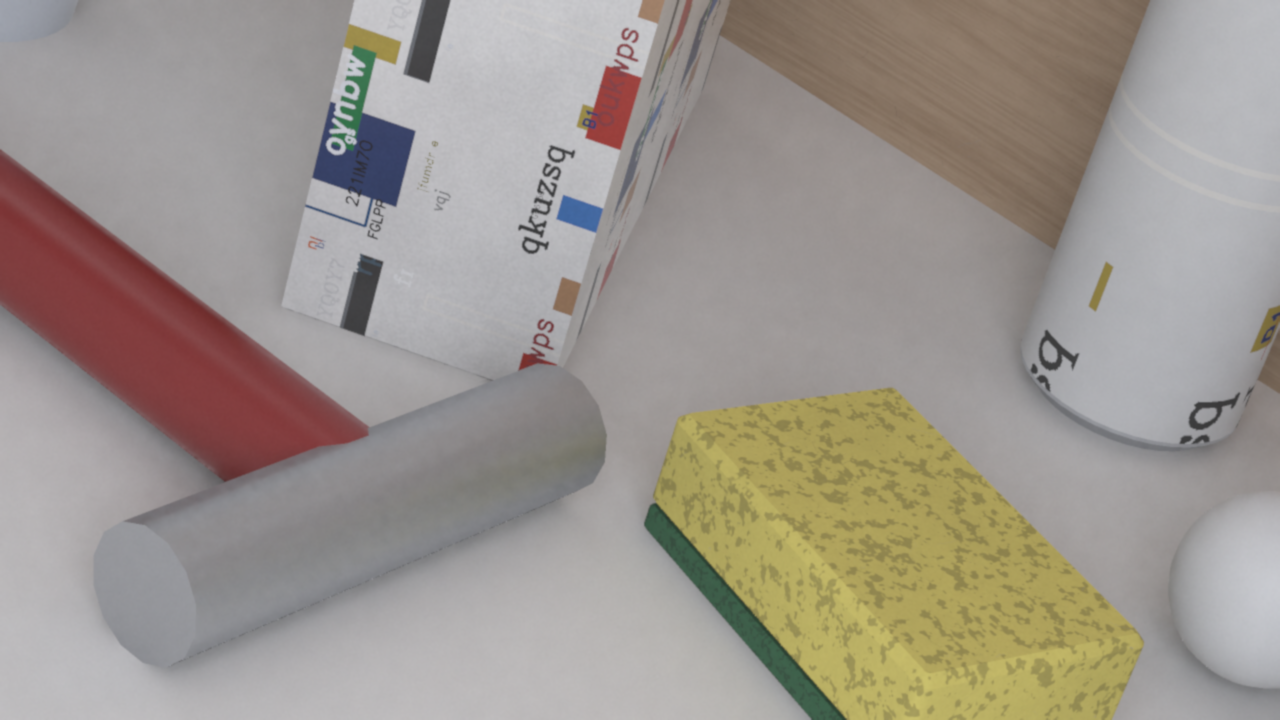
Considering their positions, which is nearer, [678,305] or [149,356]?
[149,356]

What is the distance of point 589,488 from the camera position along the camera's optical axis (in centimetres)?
65.8

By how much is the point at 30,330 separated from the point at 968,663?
0.665ft

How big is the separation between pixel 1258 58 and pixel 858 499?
0.441 feet

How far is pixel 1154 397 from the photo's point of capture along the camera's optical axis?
71.8cm

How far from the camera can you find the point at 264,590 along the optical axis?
1.880ft

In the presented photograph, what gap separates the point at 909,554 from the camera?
615mm

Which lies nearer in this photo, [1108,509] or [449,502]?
[449,502]

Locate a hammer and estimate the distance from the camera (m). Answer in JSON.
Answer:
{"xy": [272, 441], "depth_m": 0.606}

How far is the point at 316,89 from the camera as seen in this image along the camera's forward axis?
30.38 inches

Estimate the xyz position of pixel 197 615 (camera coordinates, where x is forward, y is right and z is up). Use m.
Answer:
(0.561, -0.077, -0.044)

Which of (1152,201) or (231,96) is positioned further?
(231,96)

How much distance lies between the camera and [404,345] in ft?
2.239

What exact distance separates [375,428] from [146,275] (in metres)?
0.059

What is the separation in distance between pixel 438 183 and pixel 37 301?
85 mm

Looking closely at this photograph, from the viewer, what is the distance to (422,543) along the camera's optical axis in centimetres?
60.6

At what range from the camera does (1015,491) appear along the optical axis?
2.298 feet

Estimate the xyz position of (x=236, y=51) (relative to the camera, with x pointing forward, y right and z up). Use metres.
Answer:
(0.777, -0.097, 0.074)
